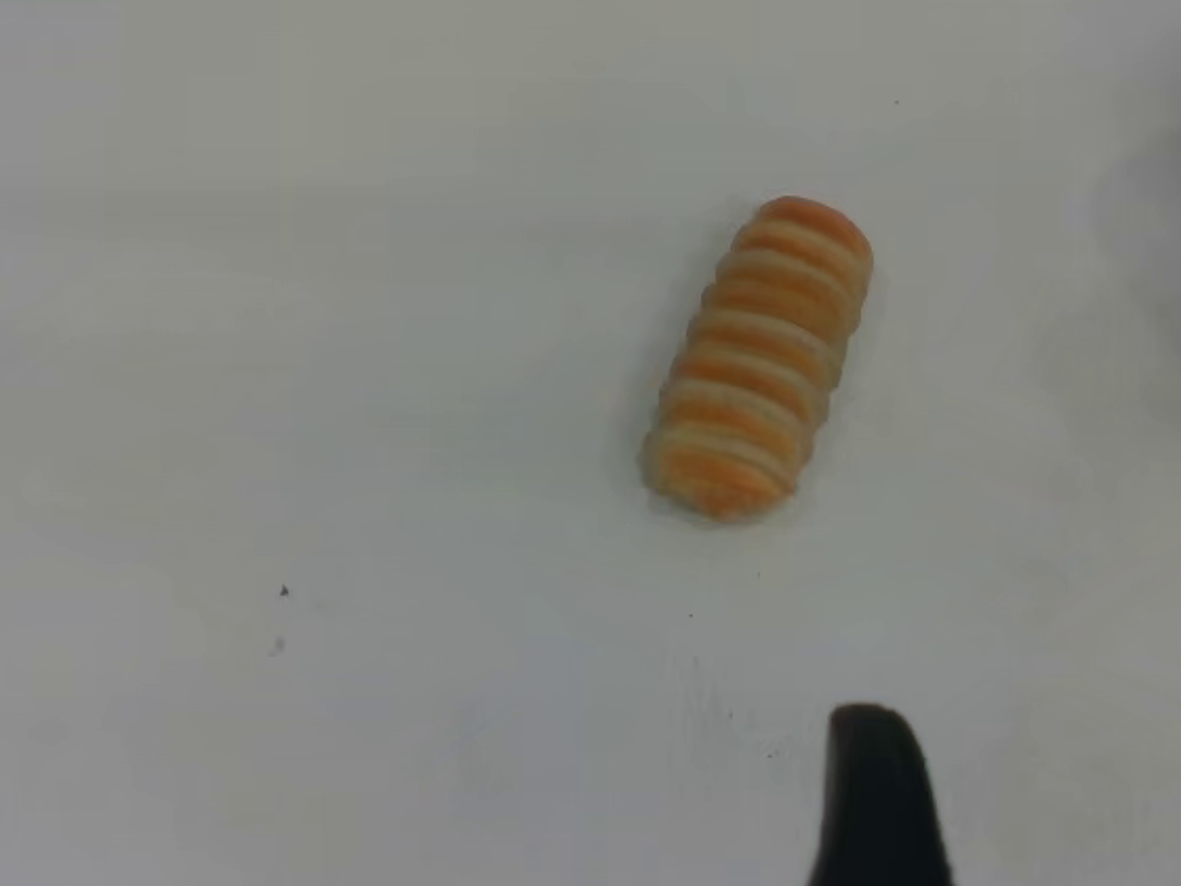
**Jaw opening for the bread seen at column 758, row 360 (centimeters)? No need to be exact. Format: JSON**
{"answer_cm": 6}

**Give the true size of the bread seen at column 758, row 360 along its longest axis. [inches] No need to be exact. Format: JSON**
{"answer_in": 6}

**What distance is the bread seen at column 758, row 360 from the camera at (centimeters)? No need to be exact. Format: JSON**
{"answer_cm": 51}

